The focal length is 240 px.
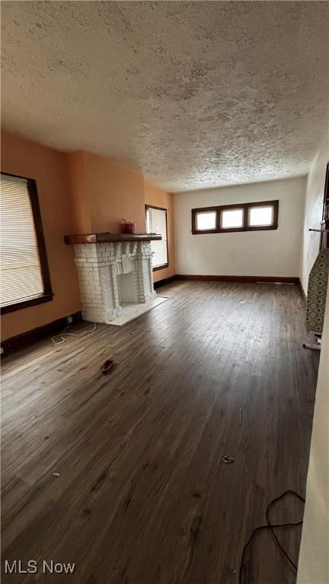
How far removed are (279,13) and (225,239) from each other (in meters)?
5.40

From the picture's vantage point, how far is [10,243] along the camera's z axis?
116 inches

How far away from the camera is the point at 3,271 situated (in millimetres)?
2920

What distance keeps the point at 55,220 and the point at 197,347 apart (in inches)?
105

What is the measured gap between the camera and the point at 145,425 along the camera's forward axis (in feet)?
5.74

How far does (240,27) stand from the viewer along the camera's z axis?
4.84ft

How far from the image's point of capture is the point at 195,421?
5.80 ft

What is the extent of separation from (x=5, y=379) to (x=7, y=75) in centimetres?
261

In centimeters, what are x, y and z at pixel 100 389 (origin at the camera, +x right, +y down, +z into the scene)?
(-57, 88, 219)

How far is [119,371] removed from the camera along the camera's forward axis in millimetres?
2492

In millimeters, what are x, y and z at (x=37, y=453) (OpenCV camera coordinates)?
(-811, 1034, 1561)

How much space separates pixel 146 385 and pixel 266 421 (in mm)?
1017

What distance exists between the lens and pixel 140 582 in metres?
0.95

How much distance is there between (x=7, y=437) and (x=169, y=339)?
6.42 ft

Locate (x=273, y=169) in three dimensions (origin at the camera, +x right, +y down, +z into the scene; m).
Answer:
(2.20, -2.46, 4.91)

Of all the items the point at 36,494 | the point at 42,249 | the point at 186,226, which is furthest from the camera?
the point at 186,226

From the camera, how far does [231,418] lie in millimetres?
1783

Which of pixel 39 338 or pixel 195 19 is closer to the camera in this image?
pixel 195 19

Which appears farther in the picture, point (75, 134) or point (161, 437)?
point (75, 134)

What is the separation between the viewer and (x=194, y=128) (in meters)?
2.89

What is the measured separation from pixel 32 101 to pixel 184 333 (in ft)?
9.77

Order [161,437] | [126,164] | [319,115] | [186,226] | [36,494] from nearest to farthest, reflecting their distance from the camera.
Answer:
[36,494] → [161,437] → [319,115] → [126,164] → [186,226]

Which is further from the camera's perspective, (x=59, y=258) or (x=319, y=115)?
(x=59, y=258)
